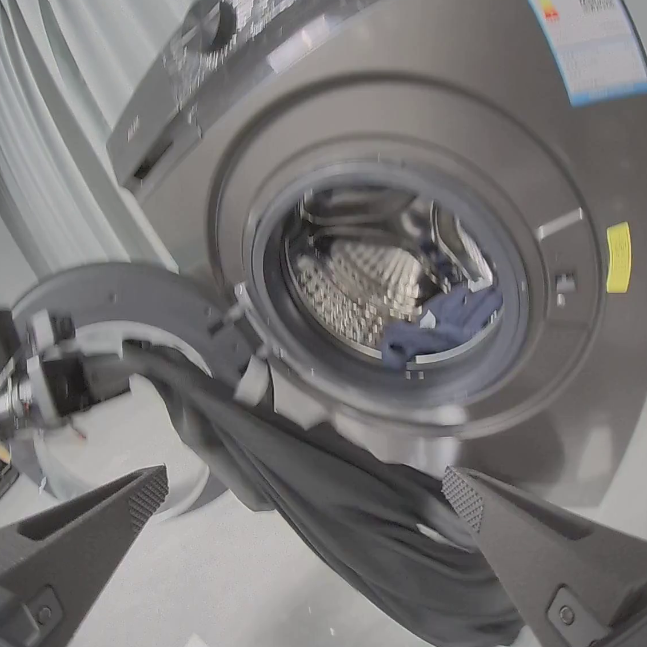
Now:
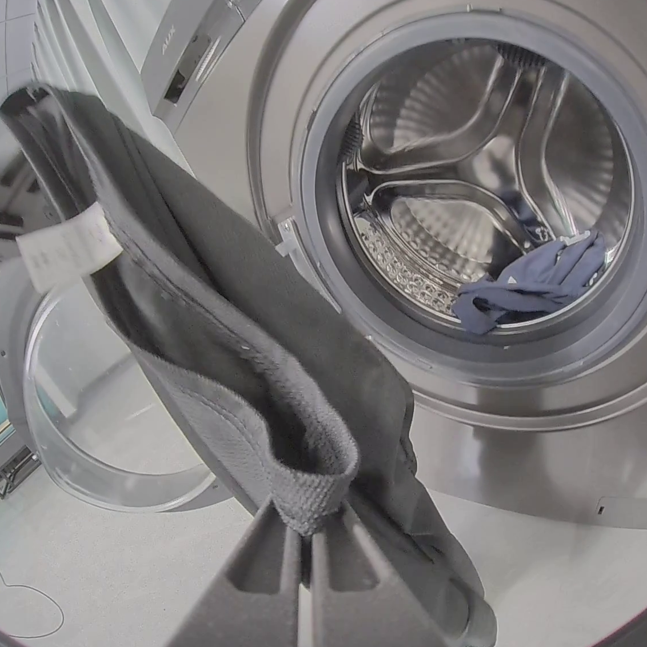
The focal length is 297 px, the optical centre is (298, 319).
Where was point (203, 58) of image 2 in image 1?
[167, 153]
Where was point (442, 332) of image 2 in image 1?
[369, 366]
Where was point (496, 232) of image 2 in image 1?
[420, 270]
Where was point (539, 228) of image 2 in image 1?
[454, 268]
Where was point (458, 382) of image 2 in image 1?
[381, 405]
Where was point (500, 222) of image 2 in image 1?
[422, 264]
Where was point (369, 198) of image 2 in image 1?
[311, 241]
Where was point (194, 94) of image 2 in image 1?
[159, 181]
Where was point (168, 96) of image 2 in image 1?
[136, 175]
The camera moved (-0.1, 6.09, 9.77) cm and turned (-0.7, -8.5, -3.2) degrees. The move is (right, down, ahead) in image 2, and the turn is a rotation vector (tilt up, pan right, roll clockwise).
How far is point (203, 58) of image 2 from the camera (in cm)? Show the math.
Same point in image 1: (167, 153)
Lens distortion: too large to triangulate
Depth ~ 24.9 cm
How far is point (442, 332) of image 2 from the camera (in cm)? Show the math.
Same point in image 1: (369, 366)
Lens distortion: too large to triangulate
Depth ~ 34.7 cm
